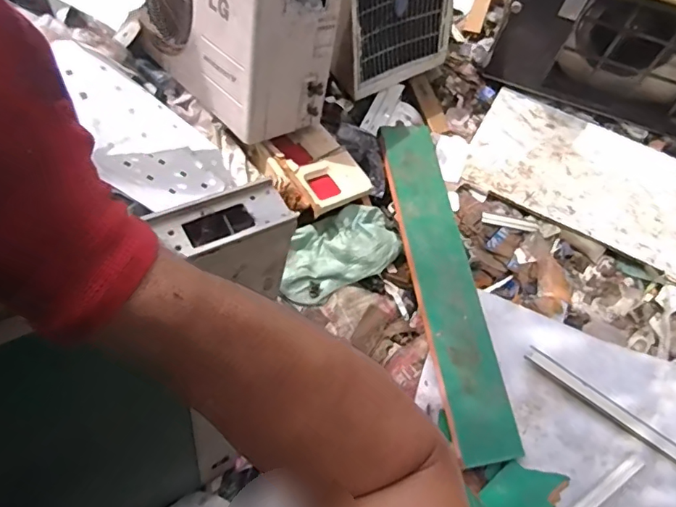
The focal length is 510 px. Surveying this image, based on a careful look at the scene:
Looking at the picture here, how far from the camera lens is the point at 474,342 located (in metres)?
1.577

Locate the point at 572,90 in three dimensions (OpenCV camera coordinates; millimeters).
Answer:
(941, -654, 2036)

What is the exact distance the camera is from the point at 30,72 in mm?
157

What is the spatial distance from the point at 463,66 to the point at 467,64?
0.020 meters

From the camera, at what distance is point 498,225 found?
1.836 meters

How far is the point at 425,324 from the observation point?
5.399ft

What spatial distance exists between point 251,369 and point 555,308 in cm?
168.0

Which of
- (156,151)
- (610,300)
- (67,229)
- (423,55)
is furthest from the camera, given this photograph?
(423,55)

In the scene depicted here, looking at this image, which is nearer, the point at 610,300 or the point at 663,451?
the point at 663,451

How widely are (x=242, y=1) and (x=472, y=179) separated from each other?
1006mm

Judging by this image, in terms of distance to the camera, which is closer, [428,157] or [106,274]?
[106,274]

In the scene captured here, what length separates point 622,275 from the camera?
5.858ft

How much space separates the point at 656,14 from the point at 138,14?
174.9 centimetres

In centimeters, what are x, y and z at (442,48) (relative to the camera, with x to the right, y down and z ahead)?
(39.5, -77.8, 191.7)

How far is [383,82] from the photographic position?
1.943 m

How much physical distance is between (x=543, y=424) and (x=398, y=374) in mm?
468

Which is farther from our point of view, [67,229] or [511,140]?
[511,140]

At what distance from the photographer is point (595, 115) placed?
205.7cm

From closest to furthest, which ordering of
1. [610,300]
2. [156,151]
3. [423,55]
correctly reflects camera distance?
[156,151] → [610,300] → [423,55]

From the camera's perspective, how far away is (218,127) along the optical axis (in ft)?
5.461

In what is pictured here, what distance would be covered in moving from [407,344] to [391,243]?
33.4 cm

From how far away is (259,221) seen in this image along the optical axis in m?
0.386

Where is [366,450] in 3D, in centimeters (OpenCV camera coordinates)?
(1.6, 10.7, 27.5)
